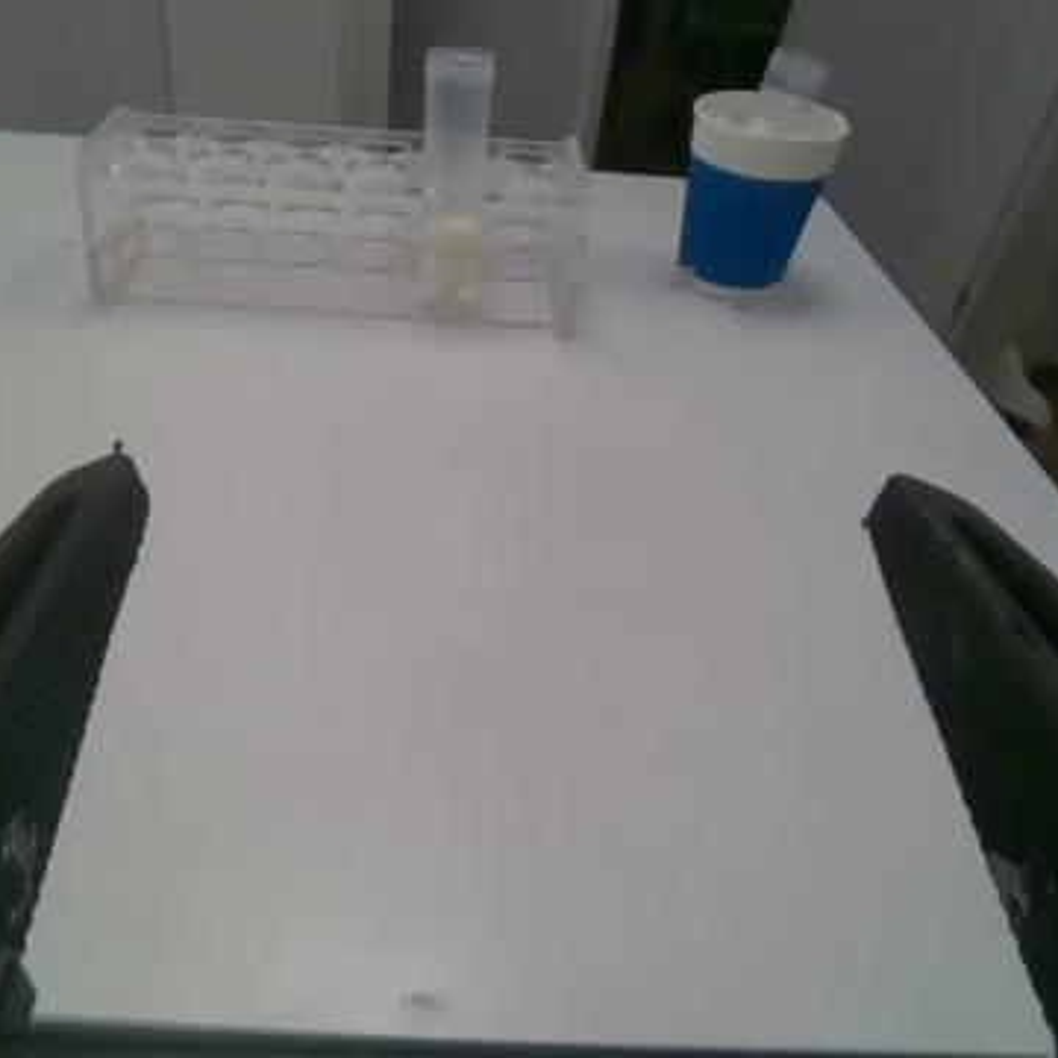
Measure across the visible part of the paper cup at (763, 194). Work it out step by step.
Actual size ≈ 6.1 cm
Endpoints: (689, 187), (812, 200)
Size in pixels = √((812 − 689)² + (200 − 187)²) = 124 px
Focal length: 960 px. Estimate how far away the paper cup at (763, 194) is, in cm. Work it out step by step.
Depth = focal length × actual size ÷ size in pixels = 960 × 6.1 ÷ 124 = 47.2 cm
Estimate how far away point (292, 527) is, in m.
0.352
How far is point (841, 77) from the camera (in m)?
1.409
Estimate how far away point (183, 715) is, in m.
0.283
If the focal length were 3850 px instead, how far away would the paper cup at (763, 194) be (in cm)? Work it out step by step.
Depth = focal length × actual size ÷ size in pixels = 3850 × 6.1 ÷ 124 = 189.4 cm
